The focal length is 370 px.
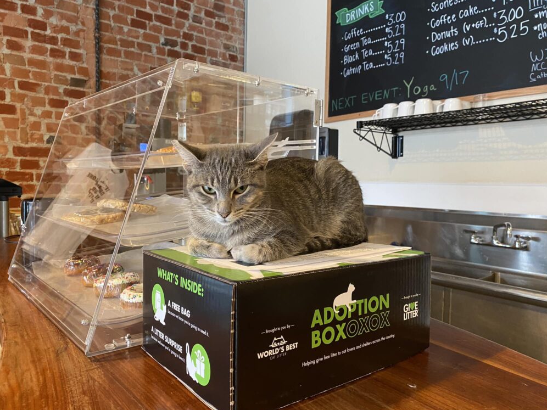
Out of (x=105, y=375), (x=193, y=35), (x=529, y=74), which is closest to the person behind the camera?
(x=105, y=375)

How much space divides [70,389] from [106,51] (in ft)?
9.41

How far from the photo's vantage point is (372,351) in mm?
659

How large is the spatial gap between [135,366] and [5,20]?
271 centimetres

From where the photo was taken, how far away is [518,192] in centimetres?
172

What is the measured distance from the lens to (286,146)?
128cm

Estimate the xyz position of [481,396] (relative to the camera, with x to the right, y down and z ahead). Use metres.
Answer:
(0.32, 0.29, 0.58)

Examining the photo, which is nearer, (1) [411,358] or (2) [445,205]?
(1) [411,358]

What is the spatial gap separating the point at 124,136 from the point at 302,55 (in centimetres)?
236

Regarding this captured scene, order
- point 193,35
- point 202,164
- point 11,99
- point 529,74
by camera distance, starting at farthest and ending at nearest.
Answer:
point 193,35 > point 11,99 > point 529,74 > point 202,164

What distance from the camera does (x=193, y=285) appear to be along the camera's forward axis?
0.58 metres

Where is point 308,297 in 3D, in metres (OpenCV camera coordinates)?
(0.05, 0.14, 0.57)

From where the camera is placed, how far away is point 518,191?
1.72 meters

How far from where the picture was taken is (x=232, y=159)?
0.85 meters

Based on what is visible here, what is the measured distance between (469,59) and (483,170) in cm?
59

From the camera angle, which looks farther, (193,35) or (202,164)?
(193,35)

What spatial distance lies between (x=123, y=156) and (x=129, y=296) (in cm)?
36

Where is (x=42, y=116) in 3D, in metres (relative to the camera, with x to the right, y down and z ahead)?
(-1.59, -0.61, 2.57)

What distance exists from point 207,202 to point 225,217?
2.6 inches

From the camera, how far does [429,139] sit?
2.11 m

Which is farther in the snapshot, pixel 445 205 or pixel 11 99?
pixel 11 99

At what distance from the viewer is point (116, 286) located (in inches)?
34.0

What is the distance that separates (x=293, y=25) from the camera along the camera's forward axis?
10.2 ft
